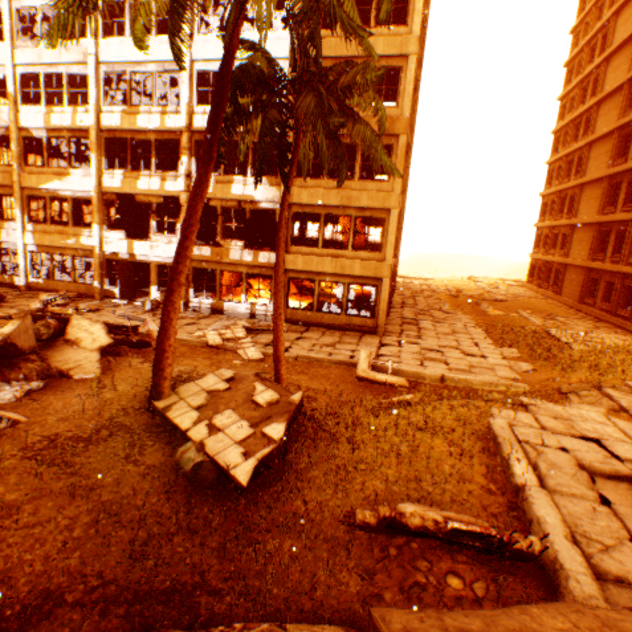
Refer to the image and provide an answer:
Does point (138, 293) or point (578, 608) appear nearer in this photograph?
point (578, 608)

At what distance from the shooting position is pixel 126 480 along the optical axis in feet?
23.6

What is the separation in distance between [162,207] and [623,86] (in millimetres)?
31470

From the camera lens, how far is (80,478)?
701 centimetres

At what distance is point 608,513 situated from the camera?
6366 millimetres

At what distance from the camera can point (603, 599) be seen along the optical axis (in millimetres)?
4717

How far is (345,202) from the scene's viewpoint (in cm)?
1894

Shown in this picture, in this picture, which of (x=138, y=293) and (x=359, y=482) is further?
(x=138, y=293)

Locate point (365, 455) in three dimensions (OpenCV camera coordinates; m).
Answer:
(0.87, 2.54, 7.77)

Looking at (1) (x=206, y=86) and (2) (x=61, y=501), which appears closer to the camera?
(2) (x=61, y=501)

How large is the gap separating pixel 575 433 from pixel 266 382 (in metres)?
6.73

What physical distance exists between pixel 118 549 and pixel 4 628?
1.44 metres

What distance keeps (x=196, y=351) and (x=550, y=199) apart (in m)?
40.0

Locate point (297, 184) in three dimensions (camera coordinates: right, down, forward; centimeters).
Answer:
(-90, -596, 1933)

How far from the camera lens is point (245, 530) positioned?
6666 millimetres

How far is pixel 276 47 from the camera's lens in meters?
18.4

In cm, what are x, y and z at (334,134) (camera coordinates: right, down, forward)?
(39, -412, 972)

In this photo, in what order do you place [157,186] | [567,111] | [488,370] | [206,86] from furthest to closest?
[567,111]
[206,86]
[157,186]
[488,370]

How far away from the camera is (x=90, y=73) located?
20038mm

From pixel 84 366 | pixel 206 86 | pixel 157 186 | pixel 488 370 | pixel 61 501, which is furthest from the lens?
pixel 206 86

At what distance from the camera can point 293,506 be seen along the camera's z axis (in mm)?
7032

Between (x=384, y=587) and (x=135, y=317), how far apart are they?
11.6m

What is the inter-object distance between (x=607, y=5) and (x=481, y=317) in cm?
2847
